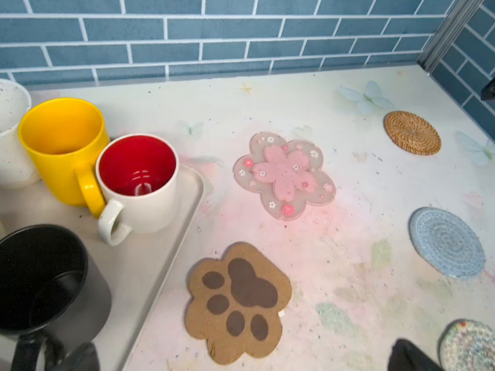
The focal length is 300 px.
- Which side of the frame should the arm head for if it wants to touch the brown disc coaster at (413, 133): left or right?
= right
- Would the right arm have the shorter reach to the black mug, if arms stood at the photo's left and right edges?
= no
